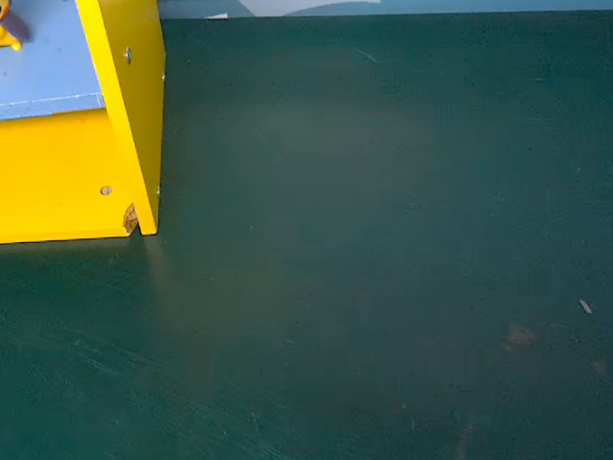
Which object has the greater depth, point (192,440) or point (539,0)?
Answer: point (539,0)
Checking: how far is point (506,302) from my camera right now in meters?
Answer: 0.442
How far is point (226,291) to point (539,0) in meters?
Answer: 0.370
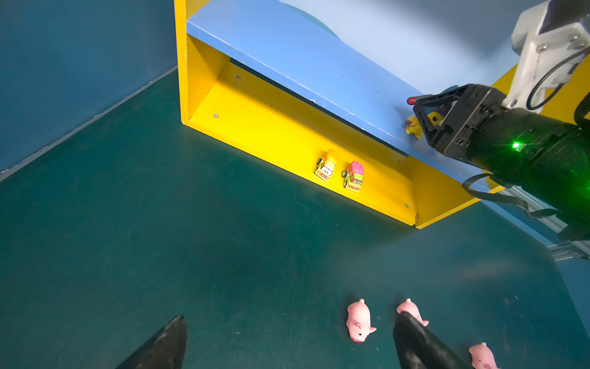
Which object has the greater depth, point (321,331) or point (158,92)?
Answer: point (158,92)
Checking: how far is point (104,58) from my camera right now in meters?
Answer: 0.286
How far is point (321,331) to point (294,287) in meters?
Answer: 0.062
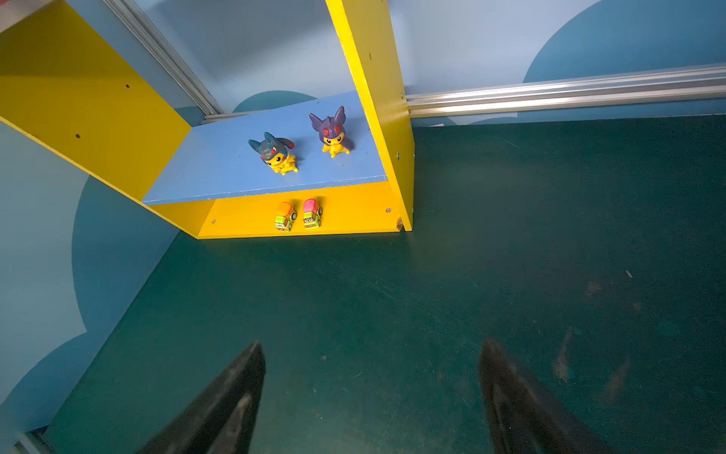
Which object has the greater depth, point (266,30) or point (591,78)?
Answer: point (266,30)
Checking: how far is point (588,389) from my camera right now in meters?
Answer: 0.280
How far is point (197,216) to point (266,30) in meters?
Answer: 0.406
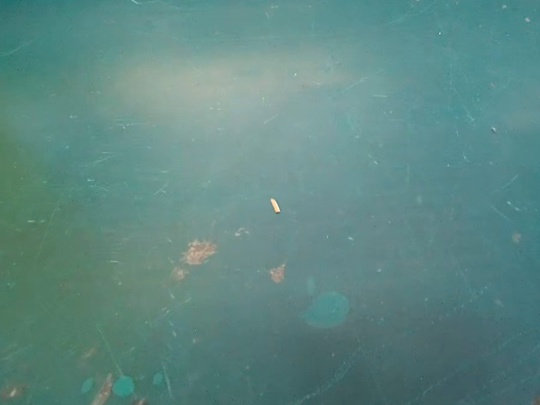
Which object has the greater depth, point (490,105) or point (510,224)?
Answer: point (490,105)
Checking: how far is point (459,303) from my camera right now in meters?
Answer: 0.169
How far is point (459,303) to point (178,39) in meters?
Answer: 0.260
